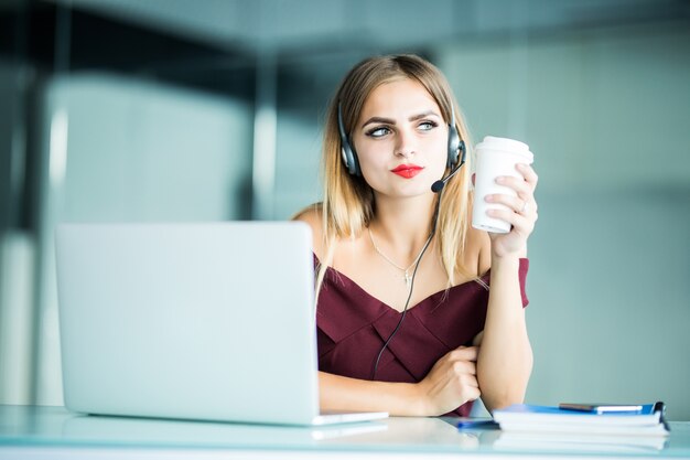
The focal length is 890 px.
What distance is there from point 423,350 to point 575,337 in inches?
74.9

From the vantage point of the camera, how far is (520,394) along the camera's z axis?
178 centimetres

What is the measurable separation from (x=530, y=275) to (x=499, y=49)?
0.95m

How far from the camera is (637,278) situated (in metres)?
3.57

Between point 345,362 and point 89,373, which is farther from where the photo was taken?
point 345,362

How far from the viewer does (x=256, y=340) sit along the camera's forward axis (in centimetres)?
118

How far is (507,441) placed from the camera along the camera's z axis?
109cm

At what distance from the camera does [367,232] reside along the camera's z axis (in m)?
2.10

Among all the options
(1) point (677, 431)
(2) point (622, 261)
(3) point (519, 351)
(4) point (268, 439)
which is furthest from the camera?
(2) point (622, 261)

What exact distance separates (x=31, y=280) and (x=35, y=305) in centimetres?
11

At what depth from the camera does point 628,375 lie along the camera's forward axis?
356 centimetres

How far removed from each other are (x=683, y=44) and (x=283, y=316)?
287 cm

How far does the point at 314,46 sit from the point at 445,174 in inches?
84.3

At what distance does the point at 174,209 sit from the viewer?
409 cm

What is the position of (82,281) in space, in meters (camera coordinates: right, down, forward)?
(-0.38, 0.07, 1.29)

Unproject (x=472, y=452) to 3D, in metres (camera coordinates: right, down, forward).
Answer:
(0.14, 0.25, 1.01)

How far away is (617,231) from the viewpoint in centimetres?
359

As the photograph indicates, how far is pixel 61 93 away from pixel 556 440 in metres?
3.59

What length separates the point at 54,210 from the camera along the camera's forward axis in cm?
417

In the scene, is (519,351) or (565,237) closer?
(519,351)

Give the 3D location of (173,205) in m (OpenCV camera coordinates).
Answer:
(-0.78, -0.11, 4.09)

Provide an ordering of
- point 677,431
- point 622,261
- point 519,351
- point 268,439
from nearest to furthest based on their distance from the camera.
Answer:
point 268,439, point 677,431, point 519,351, point 622,261

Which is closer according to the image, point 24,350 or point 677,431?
point 677,431
